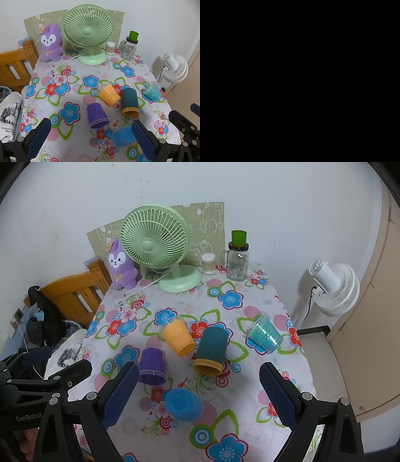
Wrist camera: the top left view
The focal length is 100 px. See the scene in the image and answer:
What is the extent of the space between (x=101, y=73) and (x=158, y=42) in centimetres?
62.9

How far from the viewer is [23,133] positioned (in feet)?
0.816

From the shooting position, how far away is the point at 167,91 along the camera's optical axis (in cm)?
129.0

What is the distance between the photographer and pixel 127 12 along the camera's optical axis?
48.0cm

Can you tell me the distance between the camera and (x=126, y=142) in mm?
233

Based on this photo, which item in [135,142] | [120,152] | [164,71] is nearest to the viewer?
[120,152]

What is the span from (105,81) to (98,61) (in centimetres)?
14.3

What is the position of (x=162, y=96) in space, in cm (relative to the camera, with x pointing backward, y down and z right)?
(-44.9, 7.3, 34.7)

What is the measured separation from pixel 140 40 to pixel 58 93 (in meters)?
0.676

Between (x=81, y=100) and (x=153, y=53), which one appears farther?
(x=153, y=53)

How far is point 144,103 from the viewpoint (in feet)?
1.326

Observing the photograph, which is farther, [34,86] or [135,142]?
[34,86]

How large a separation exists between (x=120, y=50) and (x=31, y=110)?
0.637 meters

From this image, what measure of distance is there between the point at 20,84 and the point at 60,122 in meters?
0.660

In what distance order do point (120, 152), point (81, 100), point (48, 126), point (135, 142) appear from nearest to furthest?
point (48, 126), point (120, 152), point (135, 142), point (81, 100)

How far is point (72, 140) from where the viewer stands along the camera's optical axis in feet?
0.905

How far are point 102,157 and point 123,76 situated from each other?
39.1cm

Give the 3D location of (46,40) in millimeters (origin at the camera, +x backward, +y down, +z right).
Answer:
(-442, -231, -284)

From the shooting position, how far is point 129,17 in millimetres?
511

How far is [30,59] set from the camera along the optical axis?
519 mm

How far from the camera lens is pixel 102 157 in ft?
0.811

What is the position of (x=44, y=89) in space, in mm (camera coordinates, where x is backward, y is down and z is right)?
(-398, 33, -258)
